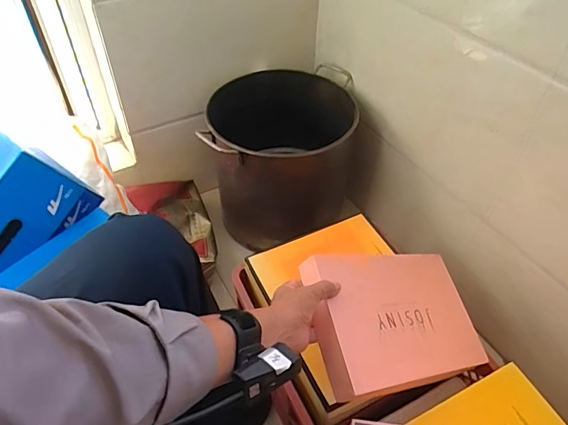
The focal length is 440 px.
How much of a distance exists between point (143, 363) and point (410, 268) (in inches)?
18.65

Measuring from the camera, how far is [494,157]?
757mm

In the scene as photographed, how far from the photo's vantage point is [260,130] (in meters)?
1.083

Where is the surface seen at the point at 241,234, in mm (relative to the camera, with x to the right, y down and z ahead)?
(-100, 52, 1028)

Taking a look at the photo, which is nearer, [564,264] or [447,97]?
[564,264]

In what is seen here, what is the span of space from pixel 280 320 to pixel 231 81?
0.685 meters

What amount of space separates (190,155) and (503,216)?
703 millimetres

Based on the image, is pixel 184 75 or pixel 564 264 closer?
pixel 564 264

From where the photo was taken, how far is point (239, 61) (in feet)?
3.261

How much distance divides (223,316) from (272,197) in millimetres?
518

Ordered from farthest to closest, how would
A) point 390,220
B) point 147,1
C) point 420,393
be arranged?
1. point 390,220
2. point 147,1
3. point 420,393

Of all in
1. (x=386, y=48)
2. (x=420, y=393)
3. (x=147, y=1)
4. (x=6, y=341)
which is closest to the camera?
(x=6, y=341)

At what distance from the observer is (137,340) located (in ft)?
1.131

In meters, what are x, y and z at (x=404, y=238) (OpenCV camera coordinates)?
(0.304, 0.065, 1.113)

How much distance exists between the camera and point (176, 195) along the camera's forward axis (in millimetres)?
1027

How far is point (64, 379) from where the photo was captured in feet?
0.926

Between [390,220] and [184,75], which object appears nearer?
[184,75]

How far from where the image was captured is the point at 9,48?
81.0 centimetres

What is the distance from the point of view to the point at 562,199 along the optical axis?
711 millimetres

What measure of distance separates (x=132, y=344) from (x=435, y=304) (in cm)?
50.5

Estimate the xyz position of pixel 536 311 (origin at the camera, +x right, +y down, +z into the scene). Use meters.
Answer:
(0.441, 0.173, 0.776)

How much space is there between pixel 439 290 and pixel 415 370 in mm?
158

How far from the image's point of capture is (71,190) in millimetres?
649
